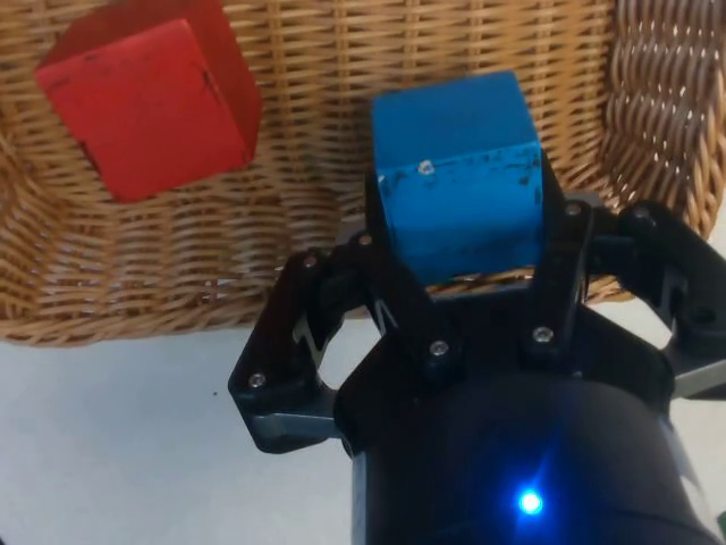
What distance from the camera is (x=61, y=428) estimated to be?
0.40m

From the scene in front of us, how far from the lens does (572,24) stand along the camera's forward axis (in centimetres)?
25.8

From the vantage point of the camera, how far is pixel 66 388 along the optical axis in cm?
38.2

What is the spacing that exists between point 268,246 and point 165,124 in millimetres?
85

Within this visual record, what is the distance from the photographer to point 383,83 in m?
0.27

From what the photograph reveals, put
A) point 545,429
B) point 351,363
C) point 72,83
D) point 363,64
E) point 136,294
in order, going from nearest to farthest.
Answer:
point 545,429 → point 72,83 → point 363,64 → point 136,294 → point 351,363

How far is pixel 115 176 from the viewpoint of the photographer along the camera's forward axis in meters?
0.23

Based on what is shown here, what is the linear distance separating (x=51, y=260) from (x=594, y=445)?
0.25 m

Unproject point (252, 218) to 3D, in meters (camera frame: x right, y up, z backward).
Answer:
(-0.048, 0.028, -0.294)

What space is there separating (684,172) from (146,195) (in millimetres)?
186

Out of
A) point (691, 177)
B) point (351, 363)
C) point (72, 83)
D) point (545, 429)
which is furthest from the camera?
point (351, 363)

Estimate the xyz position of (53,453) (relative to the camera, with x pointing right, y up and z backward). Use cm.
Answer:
(-18.6, -10.1, -41.6)

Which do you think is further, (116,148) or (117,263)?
(117,263)

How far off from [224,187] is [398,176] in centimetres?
12.7

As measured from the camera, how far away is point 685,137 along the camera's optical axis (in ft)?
0.79

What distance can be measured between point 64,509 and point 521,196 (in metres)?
0.39

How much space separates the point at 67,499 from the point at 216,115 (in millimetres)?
332

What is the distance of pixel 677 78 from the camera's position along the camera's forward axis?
0.776 ft

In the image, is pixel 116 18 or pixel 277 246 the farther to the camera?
pixel 277 246

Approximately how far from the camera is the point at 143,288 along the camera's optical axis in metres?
0.28

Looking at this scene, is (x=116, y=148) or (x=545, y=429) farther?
(x=116, y=148)

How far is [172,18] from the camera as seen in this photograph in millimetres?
200

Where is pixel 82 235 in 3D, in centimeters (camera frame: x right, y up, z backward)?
(-12.1, 2.1, -29.7)
